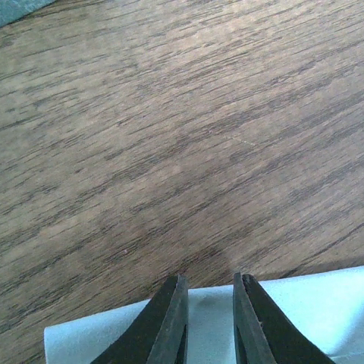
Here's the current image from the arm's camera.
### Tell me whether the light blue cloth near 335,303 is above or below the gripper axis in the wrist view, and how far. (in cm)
Down by 1.4 cm.

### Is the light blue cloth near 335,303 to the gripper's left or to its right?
Right.

